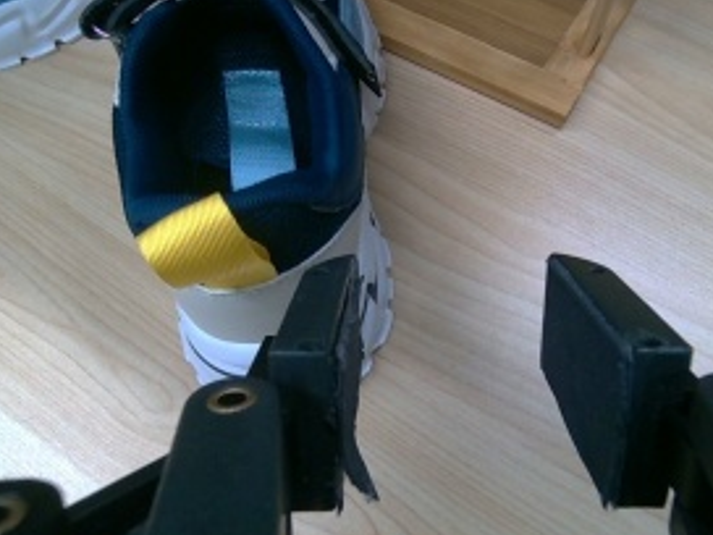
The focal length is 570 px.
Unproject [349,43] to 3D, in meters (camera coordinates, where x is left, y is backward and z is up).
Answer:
(0.002, -0.178, 0.070)

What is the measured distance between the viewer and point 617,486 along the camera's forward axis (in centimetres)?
7.4

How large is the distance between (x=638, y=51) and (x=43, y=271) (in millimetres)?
290

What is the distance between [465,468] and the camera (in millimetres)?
203

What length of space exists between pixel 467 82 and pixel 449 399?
14.7cm

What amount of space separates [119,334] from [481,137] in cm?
17.4

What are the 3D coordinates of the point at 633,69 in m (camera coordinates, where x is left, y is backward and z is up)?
(-0.134, -0.263, 0.096)

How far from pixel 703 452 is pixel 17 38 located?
0.337 metres

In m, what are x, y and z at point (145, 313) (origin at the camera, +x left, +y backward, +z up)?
(0.084, -0.237, -0.018)

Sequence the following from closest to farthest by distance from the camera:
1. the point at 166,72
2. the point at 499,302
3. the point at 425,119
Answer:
the point at 166,72 < the point at 499,302 < the point at 425,119

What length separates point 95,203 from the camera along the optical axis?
0.853 ft

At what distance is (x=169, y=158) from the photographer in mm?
179

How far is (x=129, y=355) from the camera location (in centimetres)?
23.1

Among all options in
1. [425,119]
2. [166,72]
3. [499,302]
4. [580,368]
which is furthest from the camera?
[425,119]

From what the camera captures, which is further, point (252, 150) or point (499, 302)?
point (499, 302)

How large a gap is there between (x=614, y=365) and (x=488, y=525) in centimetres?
14.6

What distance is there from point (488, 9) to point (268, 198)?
20.2 centimetres

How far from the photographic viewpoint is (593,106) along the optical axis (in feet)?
0.843

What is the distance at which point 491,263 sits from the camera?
23.2cm

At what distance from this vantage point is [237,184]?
0.182 m

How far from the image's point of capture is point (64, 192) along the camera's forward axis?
0.863 ft

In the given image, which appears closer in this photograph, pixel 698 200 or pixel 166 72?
pixel 166 72

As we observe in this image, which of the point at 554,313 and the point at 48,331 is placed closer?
the point at 554,313
